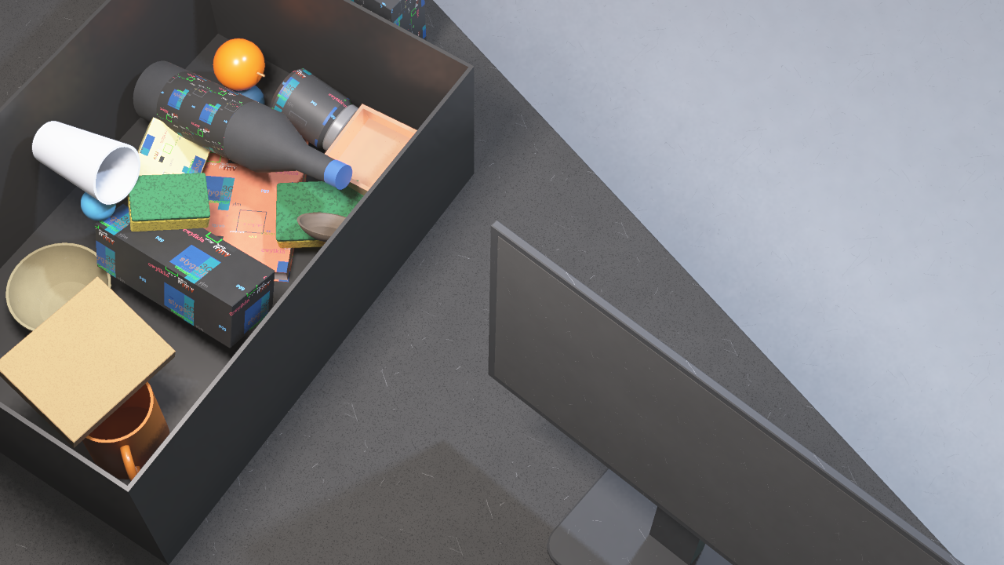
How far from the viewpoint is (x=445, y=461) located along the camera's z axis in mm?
1714

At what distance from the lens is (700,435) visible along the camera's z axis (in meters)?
1.37

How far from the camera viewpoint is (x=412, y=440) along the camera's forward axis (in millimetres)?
1726

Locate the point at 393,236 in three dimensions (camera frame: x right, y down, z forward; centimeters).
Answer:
(-12.4, -5.3, 175.4)

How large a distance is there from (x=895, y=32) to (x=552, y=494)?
5.917ft

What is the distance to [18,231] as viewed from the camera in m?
1.81

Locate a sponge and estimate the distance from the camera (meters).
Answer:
[169,202], 1.711 meters

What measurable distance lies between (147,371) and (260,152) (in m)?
0.30

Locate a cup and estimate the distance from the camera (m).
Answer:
[88,160], 1.652 m

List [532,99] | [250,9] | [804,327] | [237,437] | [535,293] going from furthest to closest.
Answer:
[532,99], [804,327], [250,9], [237,437], [535,293]

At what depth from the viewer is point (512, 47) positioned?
122.84 inches

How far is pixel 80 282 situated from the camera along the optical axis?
5.925 ft

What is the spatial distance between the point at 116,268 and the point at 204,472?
0.936ft

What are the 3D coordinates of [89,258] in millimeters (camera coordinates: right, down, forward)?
(-481, -28, 1788)

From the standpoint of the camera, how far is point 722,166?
2.99 meters

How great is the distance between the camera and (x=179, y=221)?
1.72m

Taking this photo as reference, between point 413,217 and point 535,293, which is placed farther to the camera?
point 413,217

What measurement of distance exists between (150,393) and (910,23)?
206.6 cm

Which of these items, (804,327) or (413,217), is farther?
(804,327)
